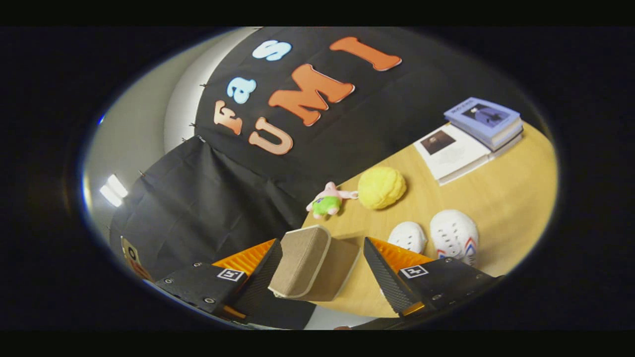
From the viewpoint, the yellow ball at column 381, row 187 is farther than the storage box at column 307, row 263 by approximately 10.8 cm.
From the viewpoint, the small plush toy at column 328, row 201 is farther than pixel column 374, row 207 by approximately 20.7 cm.
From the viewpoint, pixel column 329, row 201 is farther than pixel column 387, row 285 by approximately 57.5 cm.
